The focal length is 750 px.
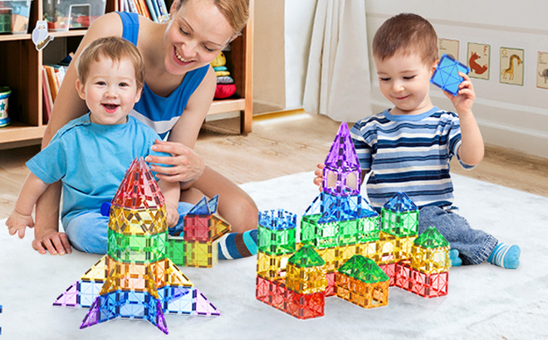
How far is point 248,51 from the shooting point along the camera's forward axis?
119 inches

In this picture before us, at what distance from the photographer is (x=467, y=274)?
5.21ft

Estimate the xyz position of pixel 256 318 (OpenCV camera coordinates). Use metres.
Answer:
(-0.03, 0.27, 1.34)

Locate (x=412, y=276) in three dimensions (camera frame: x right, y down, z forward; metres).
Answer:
(0.27, 0.21, 1.47)

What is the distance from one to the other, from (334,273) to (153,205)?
388mm

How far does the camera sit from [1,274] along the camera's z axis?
153 centimetres

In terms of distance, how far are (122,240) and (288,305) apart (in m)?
0.33

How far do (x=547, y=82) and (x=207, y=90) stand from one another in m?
1.55

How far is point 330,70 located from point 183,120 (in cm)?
177

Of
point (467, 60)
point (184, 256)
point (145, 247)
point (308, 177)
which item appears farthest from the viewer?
point (467, 60)

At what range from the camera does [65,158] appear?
1.59m

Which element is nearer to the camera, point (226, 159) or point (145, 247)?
point (145, 247)

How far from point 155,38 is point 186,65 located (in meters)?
0.14

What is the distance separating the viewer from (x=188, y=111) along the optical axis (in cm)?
175

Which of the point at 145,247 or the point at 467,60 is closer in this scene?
the point at 145,247

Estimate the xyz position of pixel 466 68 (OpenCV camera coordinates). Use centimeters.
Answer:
(40, -21, 157)

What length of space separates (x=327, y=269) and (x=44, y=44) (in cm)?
156

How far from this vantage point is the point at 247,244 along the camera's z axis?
1.63 m

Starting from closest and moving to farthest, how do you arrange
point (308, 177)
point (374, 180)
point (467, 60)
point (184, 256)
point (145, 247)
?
point (145, 247) < point (184, 256) < point (374, 180) < point (308, 177) < point (467, 60)

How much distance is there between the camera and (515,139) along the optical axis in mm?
2920

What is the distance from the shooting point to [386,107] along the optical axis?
11.0 feet

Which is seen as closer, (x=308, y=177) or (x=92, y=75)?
(x=92, y=75)

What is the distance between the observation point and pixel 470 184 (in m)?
2.32
